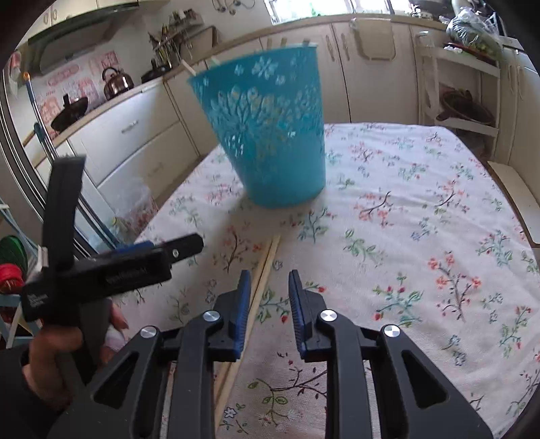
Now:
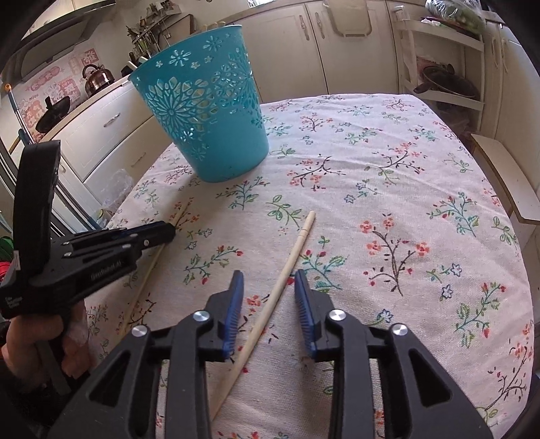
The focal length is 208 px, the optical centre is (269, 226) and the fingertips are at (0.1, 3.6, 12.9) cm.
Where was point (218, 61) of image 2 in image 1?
[302, 80]
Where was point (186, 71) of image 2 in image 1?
[269, 85]
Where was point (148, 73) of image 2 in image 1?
[221, 80]
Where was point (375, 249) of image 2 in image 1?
[442, 284]
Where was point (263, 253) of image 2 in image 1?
[347, 290]
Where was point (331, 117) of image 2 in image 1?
[379, 148]
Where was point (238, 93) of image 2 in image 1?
[314, 118]
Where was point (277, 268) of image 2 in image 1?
[363, 305]
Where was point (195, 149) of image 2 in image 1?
[261, 171]
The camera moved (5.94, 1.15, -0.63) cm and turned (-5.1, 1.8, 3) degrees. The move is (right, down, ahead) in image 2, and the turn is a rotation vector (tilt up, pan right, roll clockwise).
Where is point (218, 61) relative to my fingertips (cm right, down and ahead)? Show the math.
Same point in image 1: (302, 80)
Lens distortion: too large to triangulate
Depth ≈ 13.3 cm
Right of the camera ≈ -4.4 cm
Down from the camera ≈ -14.1 cm
Offset = (right, down, depth) - fingertips = (-4.4, -14.1, 13.3) - (0.1, 3.6, 12.9) = (-4.5, -17.7, 0.4) cm
Would the fingertips close on that exact spot? no
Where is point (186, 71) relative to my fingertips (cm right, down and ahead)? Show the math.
Same point in image 1: (269, 85)
Lens distortion: too large to triangulate
Depth ≈ 12.6 cm
Right of the camera ≈ -6.9 cm
Down from the camera ≈ -12.8 cm
Offset = (right, down, depth) - fingertips = (-6.9, -12.8, 12.6) - (0.1, 3.6, 12.9) = (-7.0, -16.4, -0.3) cm
Would the fingertips close on that exact spot? no
